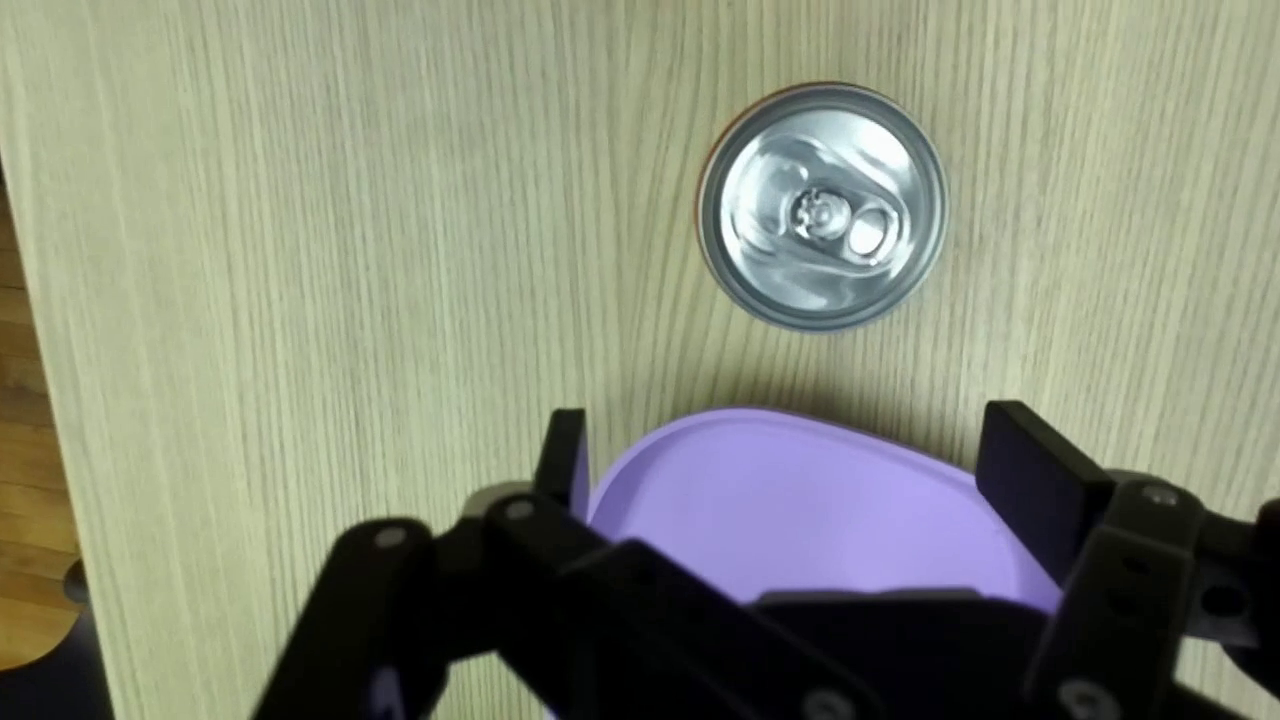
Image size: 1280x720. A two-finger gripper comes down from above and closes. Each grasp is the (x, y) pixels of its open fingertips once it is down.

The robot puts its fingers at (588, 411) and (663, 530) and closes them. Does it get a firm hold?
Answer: Yes

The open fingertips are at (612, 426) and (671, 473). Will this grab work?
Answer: Yes

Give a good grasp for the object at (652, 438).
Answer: [[681, 356], [758, 441]]

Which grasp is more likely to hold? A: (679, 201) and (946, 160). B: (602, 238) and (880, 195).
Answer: A

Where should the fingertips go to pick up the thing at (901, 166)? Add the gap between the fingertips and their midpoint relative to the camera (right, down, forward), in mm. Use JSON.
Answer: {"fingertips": [[726, 327], [906, 75]], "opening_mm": 77, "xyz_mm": [43, -37, 190]}

